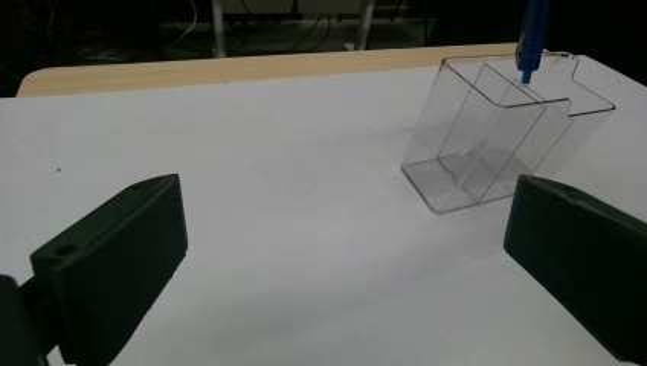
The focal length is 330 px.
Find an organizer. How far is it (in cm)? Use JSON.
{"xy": [496, 138], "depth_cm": 21.5}
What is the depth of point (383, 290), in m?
0.214
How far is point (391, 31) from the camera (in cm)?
209.8
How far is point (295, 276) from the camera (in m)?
0.213
